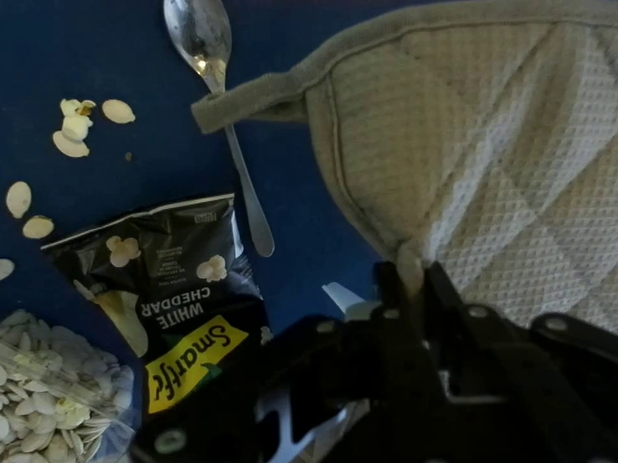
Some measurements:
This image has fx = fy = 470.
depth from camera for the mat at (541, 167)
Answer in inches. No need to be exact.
Approx. 7 in

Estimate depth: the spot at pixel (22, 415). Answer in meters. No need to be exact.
Approx. 0.32 m

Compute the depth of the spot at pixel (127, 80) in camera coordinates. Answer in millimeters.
Approx. 279 mm

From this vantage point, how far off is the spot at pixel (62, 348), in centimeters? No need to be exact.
Approx. 32 cm

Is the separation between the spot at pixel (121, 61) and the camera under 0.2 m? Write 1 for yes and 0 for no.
0

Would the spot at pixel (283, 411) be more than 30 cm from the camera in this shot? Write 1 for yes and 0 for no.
0

